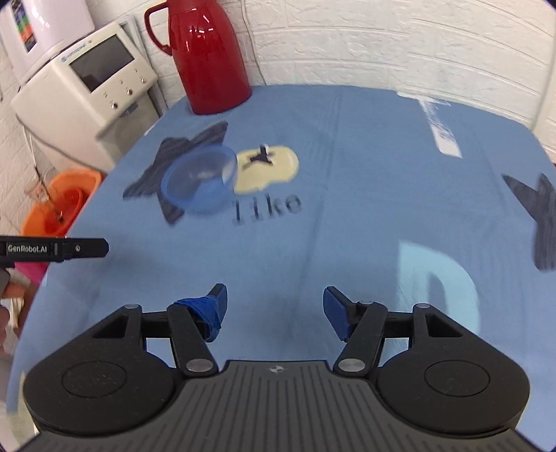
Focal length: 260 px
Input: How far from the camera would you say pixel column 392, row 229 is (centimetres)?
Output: 26.4 cm
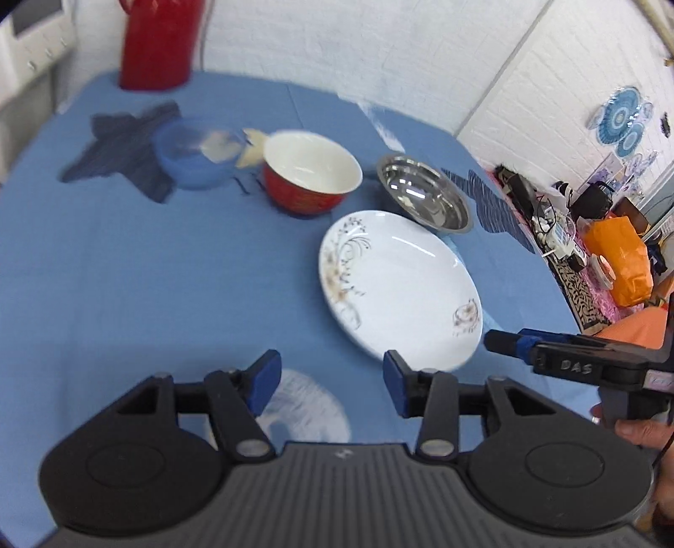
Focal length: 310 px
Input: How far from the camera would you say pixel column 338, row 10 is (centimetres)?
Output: 43.5 cm
